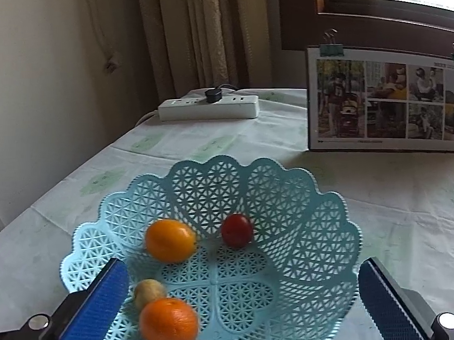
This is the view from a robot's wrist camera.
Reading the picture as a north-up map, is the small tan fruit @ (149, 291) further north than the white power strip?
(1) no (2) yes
1
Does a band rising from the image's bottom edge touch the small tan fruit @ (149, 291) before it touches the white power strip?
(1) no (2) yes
2
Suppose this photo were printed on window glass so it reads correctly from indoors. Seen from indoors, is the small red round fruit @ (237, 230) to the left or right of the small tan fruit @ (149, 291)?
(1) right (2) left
1
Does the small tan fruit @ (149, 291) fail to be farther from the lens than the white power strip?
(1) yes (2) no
1
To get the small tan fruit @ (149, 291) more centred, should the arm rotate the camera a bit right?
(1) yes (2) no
2
